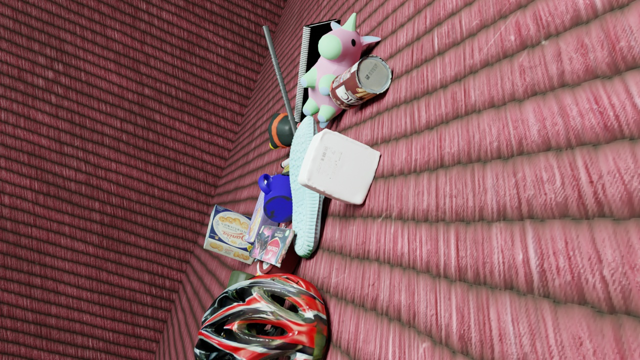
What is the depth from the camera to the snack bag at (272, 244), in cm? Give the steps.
Edges: (280, 227), (264, 261)
Real span parallel to the image plane ≈ 7.6 cm
Apparent span = √((280 - 264)² + (261 - 227)²) = 38 px
Focal length ≈ 460 px
Depth = focal length · real span / apparent span = 460 · 7.6 / 38 = 92.0 cm
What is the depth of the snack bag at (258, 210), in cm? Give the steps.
Edges: (268, 174), (251, 244)
Real span parallel to the image plane ≈ 18.4 cm
Apparent span = √((268 - 251)² + (244 - 174)²) = 72 px
Depth = focal length · real span / apparent span = 460 · 18.4 / 72 = 117.6 cm
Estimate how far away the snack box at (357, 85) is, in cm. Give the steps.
Edges: (335, 103), (387, 64)
Real span parallel to the image plane ≈ 12.1 cm
Apparent span = √((387 - 335)² + (103 - 64)²) = 65 px
Depth = focal length · real span / apparent span = 460 · 12.1 / 65 = 85.6 cm
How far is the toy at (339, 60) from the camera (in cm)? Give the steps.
Edges: (356, 15), (303, 113)
Real span parallel to the image plane ≈ 23.7 cm
Apparent span = √((356 - 303)² + (113 - 15)²) = 111 px
Depth = focal length · real span / apparent span = 460 · 23.7 / 111 = 98.2 cm
